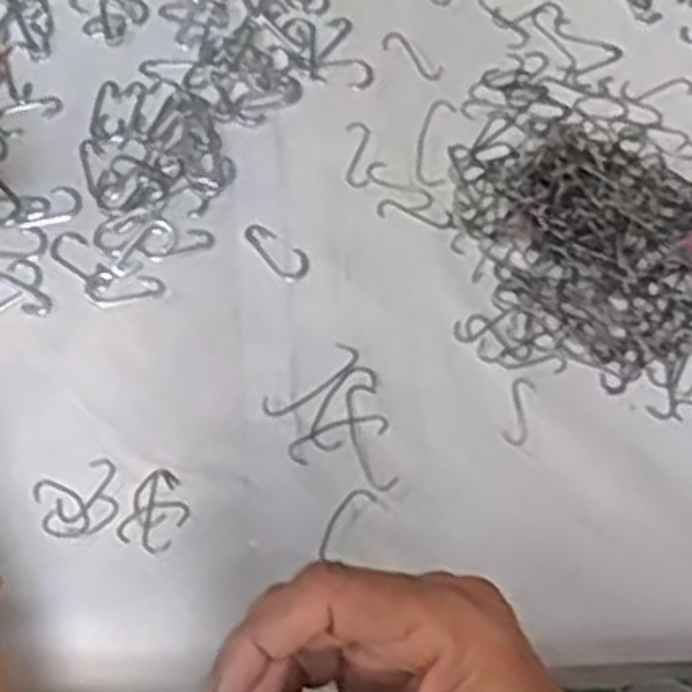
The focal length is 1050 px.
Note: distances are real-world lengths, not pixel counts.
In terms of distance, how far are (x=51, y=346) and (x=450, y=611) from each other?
0.915 feet

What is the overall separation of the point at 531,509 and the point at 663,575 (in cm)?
6.3

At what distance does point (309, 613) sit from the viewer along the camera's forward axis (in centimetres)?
26.0

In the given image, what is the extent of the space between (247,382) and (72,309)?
0.302 feet

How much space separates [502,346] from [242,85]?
189mm

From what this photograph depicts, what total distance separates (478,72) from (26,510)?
1.042 ft

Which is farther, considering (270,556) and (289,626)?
(270,556)

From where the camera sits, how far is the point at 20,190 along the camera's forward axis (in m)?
0.514

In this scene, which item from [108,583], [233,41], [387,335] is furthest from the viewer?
[233,41]

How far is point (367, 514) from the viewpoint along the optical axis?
46.6cm

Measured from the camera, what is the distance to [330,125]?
542 millimetres

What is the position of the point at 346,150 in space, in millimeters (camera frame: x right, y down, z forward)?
(0, -98, 537)

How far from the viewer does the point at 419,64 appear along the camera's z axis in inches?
22.12

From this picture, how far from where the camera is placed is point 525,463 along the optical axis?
0.481 meters

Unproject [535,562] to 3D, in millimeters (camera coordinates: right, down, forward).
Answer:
(83, 96, 465)

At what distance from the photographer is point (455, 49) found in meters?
0.565

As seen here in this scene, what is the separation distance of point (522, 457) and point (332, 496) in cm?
8.9

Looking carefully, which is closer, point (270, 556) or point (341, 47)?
point (270, 556)

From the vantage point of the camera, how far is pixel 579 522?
1.545 ft

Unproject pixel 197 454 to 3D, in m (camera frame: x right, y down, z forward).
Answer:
(-0.067, 0.049, 0.467)

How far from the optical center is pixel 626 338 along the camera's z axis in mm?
508

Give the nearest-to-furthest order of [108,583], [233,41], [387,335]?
1. [108,583]
2. [387,335]
3. [233,41]

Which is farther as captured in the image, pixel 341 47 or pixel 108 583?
pixel 341 47
